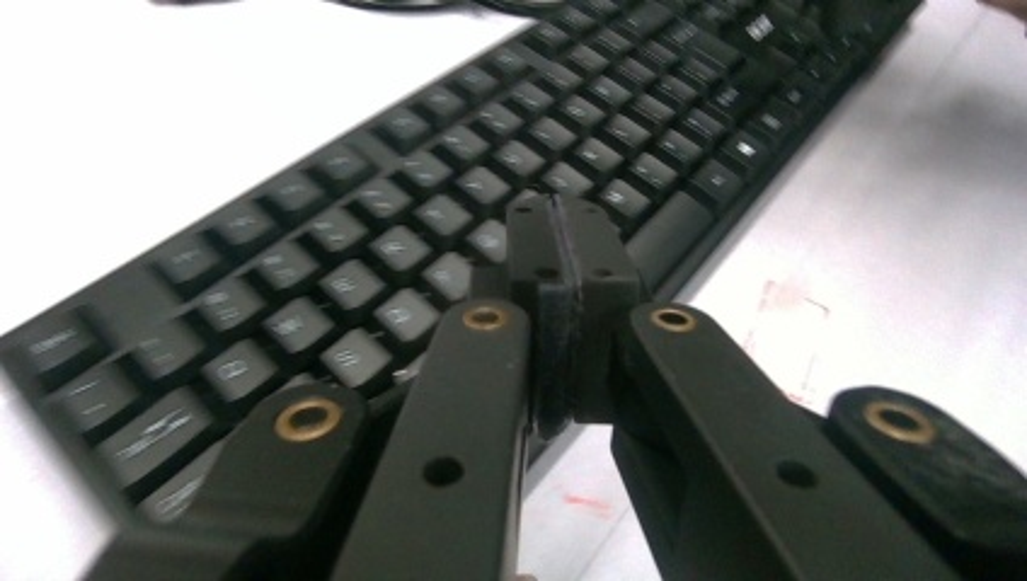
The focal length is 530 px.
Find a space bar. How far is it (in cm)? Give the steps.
Pixel: (662, 243)
Endpoints: (647, 223), (682, 252)
Size in pixels = sqrt((682 - 647)^2 + (252 - 223)^2) = 45 px
Real size: about 1.6 cm
Distance from the camera = focal length * real size / size in pixels = 530 * 1.6 / 45 = 18.8 cm
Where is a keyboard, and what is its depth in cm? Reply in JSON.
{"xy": [643, 107], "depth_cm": 21.2}
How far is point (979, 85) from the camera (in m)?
0.28
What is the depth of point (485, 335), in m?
0.07
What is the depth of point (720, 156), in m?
0.20
